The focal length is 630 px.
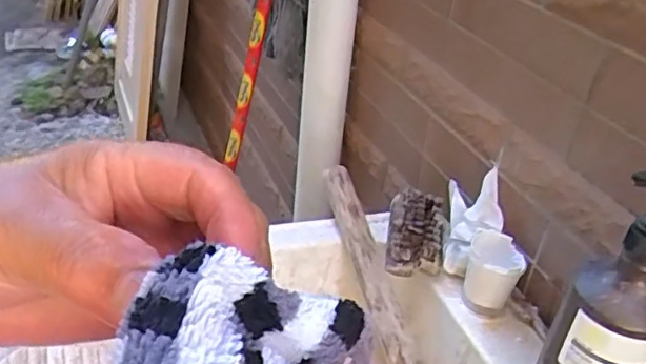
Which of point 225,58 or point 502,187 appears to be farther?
point 225,58

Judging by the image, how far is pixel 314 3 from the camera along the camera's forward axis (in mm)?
1062

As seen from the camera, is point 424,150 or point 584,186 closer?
point 584,186

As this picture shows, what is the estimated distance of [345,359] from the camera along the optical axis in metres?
0.17

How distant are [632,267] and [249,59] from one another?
888mm

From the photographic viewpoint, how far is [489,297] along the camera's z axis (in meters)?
0.66

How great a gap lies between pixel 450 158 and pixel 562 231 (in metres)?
0.22

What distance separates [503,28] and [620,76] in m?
0.24

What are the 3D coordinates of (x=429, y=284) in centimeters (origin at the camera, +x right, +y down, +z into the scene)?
(11.9, 11.5, 70.1)

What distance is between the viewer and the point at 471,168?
0.75m

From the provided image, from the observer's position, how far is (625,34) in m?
0.55

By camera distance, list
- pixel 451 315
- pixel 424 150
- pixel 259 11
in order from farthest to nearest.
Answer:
pixel 259 11 > pixel 424 150 > pixel 451 315

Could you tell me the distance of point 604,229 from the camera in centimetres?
56.7

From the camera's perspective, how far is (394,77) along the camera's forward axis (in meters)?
0.92

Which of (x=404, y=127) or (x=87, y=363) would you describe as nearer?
(x=87, y=363)

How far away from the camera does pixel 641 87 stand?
523 millimetres

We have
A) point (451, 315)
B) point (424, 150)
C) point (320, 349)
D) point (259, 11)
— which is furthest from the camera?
point (259, 11)

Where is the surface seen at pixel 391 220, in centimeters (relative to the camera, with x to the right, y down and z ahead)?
(8.4, 4.7, 76.3)

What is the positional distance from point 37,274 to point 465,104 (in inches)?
24.91

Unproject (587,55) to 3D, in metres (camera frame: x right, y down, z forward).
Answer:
(0.248, -0.119, 0.589)

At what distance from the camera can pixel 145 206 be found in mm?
194

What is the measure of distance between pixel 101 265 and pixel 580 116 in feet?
1.75

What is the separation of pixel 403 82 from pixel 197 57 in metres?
1.66
